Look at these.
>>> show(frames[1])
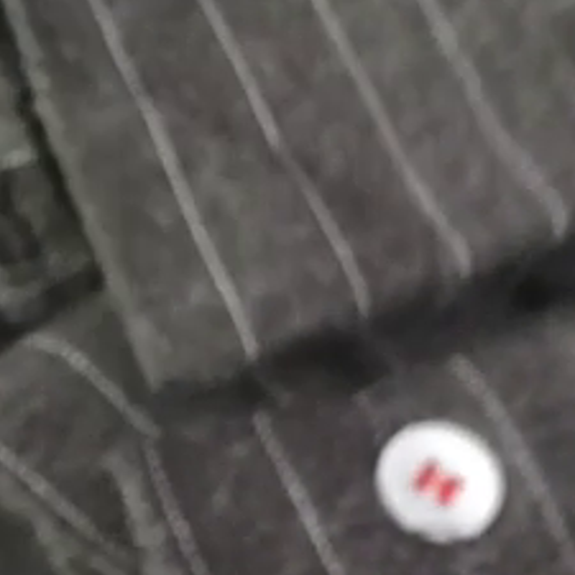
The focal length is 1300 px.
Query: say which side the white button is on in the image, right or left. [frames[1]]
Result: right
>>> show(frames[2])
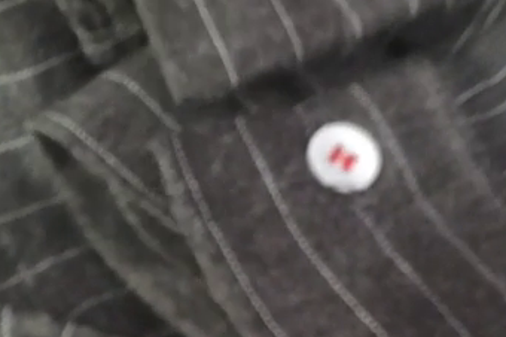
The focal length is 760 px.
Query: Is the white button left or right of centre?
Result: right
